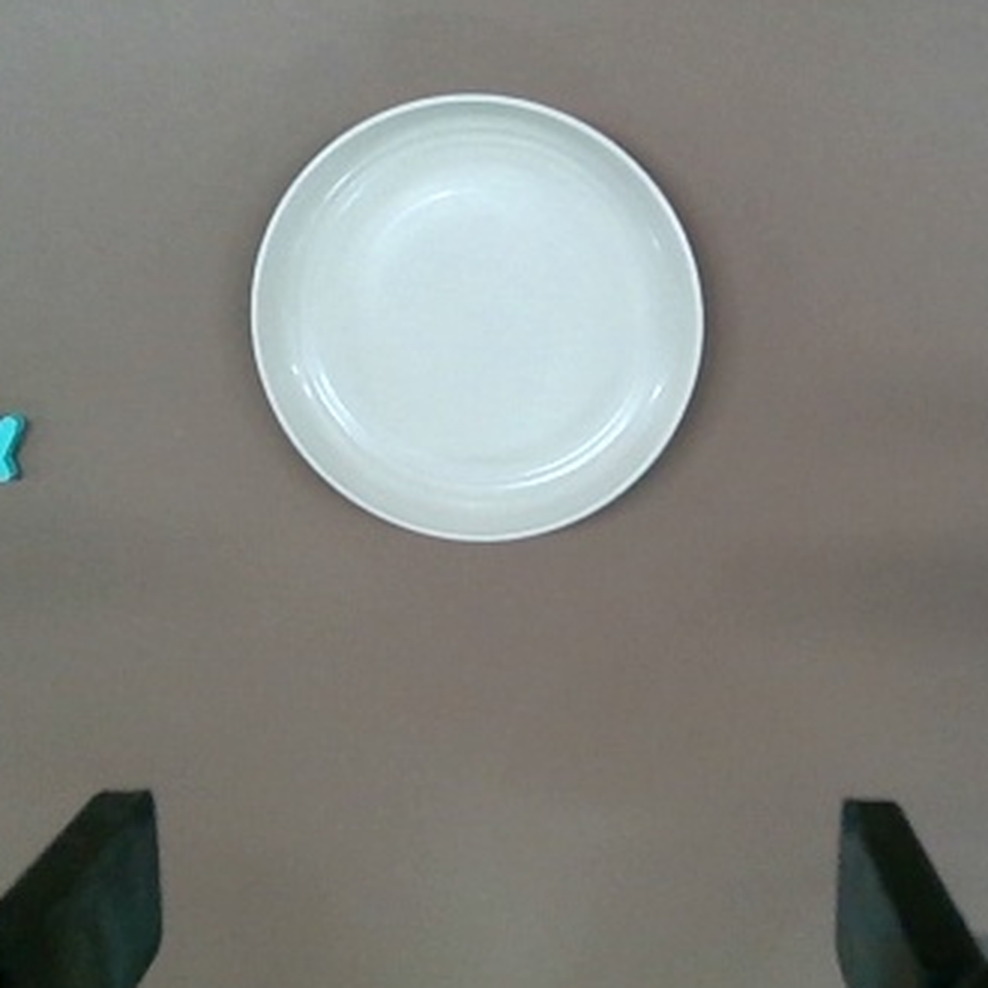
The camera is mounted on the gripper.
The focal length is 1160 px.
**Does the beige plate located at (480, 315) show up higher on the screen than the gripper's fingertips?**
yes

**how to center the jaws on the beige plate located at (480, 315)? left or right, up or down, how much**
left 3.4cm and up 5.6cm

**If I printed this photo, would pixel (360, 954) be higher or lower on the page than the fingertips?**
lower

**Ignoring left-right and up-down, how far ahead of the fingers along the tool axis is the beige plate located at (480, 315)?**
37.5cm

